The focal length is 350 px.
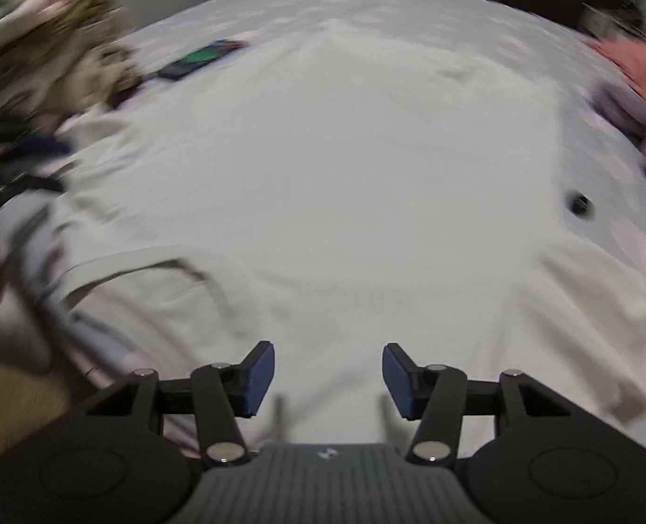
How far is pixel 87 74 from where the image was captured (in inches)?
13.52

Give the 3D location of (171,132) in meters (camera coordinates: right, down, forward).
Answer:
(-0.178, -0.152, 0.363)

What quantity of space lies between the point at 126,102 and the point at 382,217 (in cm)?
43.6

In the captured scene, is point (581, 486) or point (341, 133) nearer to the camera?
point (581, 486)

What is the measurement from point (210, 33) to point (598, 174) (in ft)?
2.604

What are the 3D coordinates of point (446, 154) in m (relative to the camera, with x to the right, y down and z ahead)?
(0.121, -0.107, 0.319)

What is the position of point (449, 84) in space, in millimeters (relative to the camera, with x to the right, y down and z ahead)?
(173, -248, 419)

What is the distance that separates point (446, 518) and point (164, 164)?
1.197ft

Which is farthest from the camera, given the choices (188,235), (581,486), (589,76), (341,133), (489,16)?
(489,16)

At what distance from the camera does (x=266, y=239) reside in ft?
0.844

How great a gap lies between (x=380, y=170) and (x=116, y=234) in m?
0.241

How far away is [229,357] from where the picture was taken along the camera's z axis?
7.91 inches

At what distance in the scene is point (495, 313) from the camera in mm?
216

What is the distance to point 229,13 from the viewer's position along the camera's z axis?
79.1cm

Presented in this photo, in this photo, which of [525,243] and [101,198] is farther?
[101,198]

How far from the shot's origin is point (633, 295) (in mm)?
172

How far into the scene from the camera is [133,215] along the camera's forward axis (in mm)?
280

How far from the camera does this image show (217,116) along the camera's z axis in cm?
37.4

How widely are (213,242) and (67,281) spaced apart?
13.3cm

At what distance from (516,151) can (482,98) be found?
0.410 feet

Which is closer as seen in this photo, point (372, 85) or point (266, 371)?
point (266, 371)

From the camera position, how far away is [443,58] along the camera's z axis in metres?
0.460

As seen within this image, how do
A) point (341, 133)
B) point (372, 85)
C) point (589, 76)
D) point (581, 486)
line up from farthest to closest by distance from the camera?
point (589, 76) → point (372, 85) → point (341, 133) → point (581, 486)
